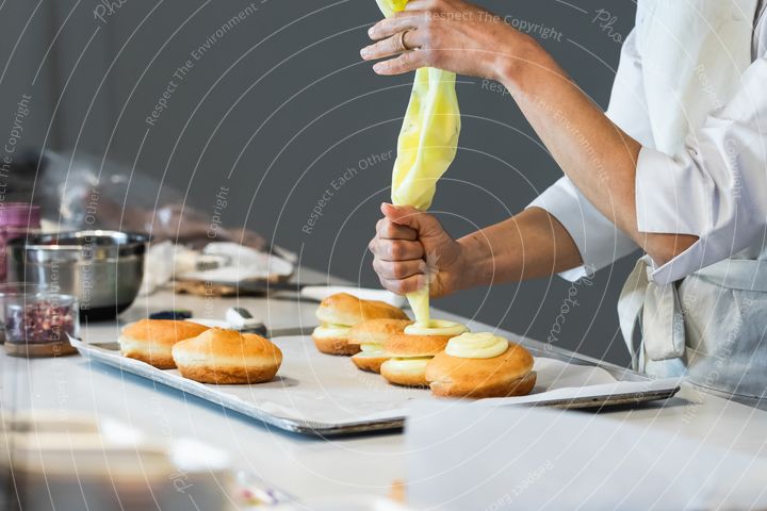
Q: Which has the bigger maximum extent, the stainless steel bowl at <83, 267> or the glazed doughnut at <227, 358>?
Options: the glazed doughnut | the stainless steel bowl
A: the stainless steel bowl
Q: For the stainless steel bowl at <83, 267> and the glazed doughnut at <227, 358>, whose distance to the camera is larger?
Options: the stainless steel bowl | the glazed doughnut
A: the stainless steel bowl
